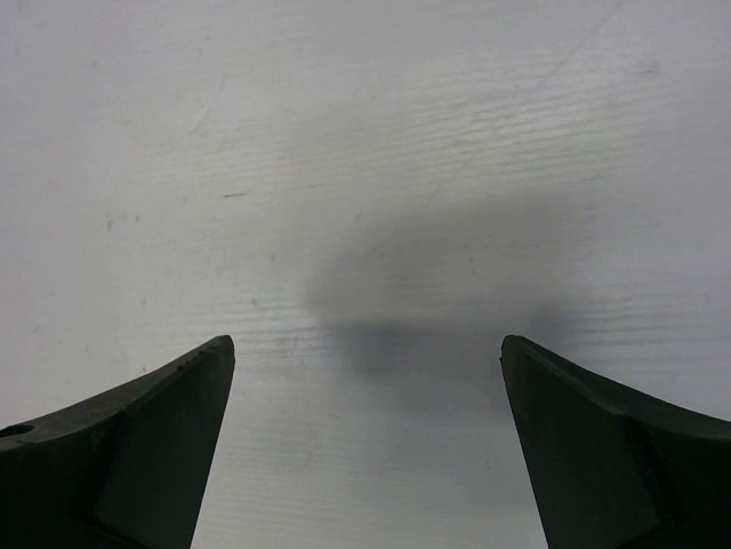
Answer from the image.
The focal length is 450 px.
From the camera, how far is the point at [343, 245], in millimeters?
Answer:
169 millimeters
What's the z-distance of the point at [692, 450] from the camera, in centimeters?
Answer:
6.1 centimeters
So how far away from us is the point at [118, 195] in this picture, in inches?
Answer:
7.5 inches
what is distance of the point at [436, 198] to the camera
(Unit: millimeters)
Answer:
157 millimeters
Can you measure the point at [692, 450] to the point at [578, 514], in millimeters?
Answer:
44 millimeters
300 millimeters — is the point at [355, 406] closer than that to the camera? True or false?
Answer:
true
